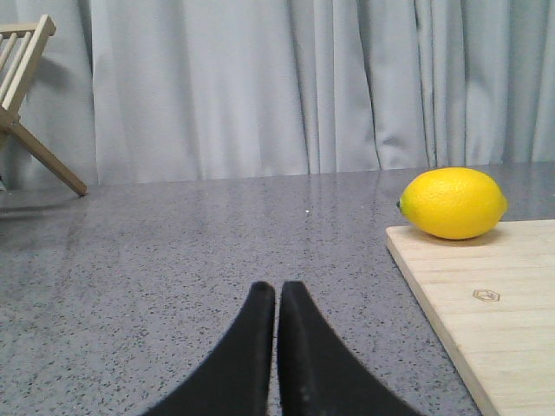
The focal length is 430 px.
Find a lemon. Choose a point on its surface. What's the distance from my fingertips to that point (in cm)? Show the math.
Where the fingertips would meet: at (276, 312), depth ≈ 11.6 cm
Lemon: at (453, 204), depth ≈ 36.5 cm
Forward = object depth - fingertip depth = 36.5 - 11.6 = 24.9 cm
Right of the fingertips ≈ 14.9 cm
Down from the fingertips ≈ -2.2 cm
Straight-line distance = sqrt(forward^2 + right^2 + down^2) = sqrt(24.9^2 + 14.9^2 + (-2.2)^2) = 29.1 cm
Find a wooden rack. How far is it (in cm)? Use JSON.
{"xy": [27, 73], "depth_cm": 58.5}
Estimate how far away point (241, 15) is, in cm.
67.9
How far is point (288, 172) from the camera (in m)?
0.75
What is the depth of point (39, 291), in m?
0.39
